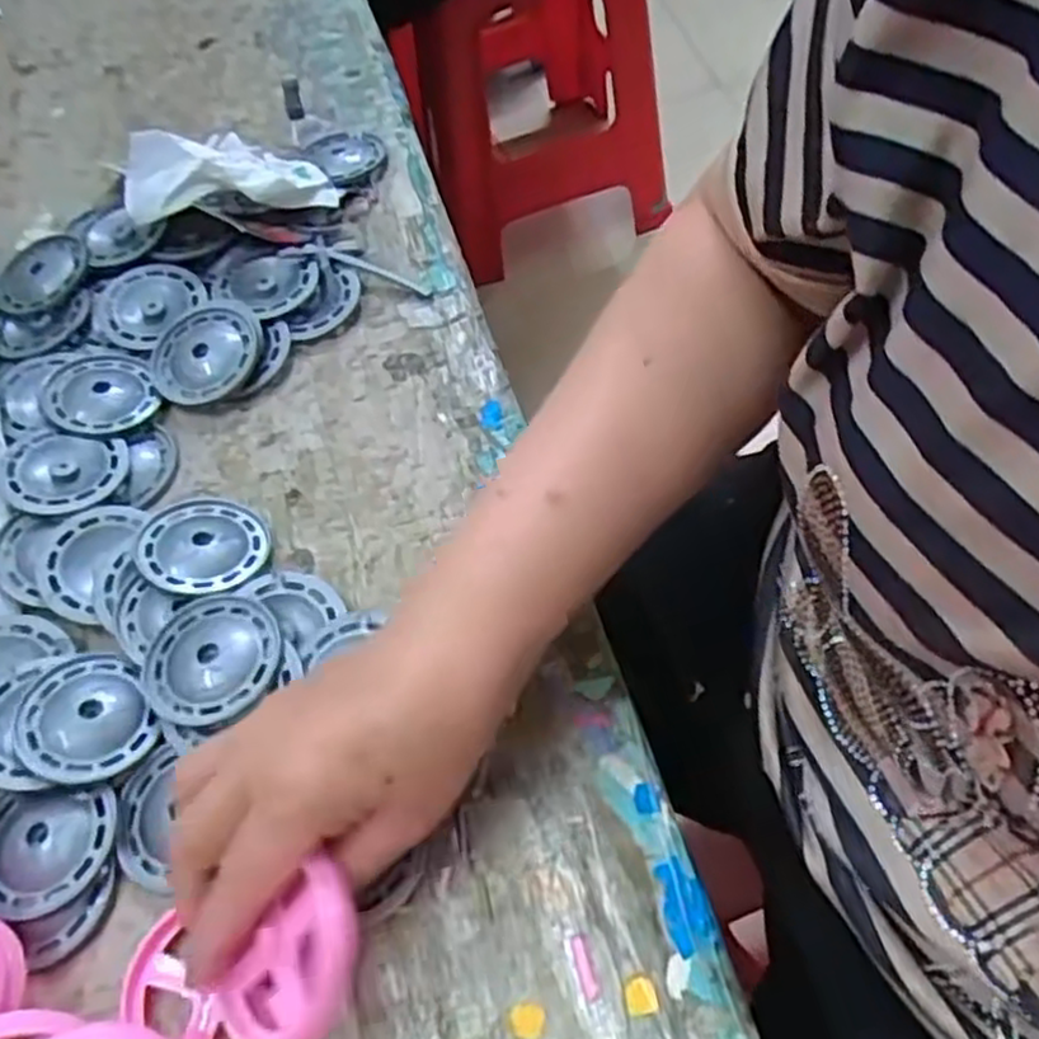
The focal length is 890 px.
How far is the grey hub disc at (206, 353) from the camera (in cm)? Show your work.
Edge pixels: (151, 353), (262, 353)
Real size ~ 5.8 cm
Size in the image = 262 - 151 = 111 px
Distance from the camera = focal length * real size / size in the image = 890 * 5.8 / 111 = 46.5 cm
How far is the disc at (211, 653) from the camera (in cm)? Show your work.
Edge pixels: (144, 661), (280, 660)
Real size ~ 5.7 cm
Size in the image = sqrt((280 - 144)**2 + (661 - 660)**2) = 136 px
Distance from the camera = focal length * real size / size in the image = 890 * 5.7 / 136 = 37.3 cm
